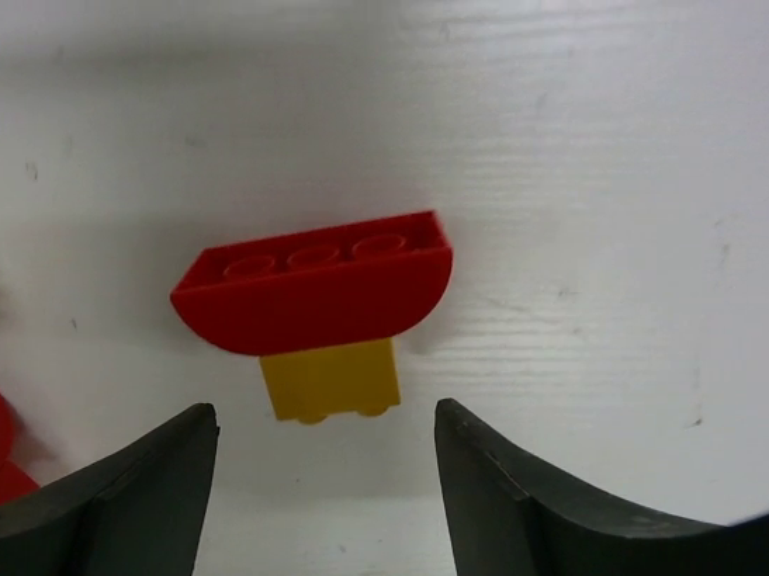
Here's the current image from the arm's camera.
**Question:** Determine how far the end effector tips are from the small yellow brick at (329,382). Measure in m.
**Answer:** Approximately 0.018 meters

**Question:** In 3D, how far are the fingertips from the red half-round brick at (314,290), in m?
**Answer:** Approximately 0.041 meters

